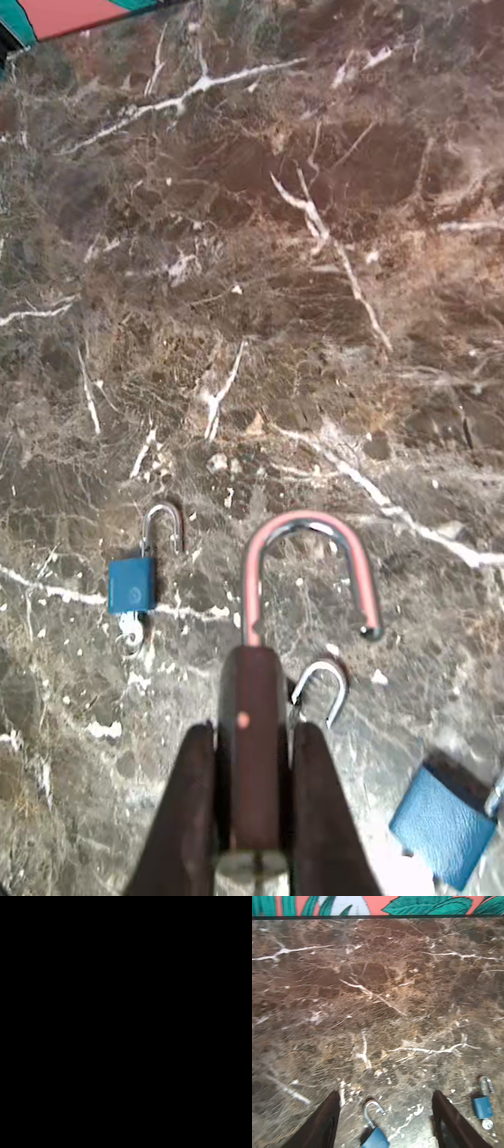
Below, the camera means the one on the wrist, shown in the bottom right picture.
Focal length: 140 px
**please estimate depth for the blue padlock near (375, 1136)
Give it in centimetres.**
23.8cm

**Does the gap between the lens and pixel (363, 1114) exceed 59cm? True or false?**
False

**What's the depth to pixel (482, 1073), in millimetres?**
315mm

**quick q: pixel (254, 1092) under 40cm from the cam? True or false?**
True

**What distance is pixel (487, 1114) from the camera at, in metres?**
0.276m

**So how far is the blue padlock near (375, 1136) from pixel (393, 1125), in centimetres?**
3.7cm

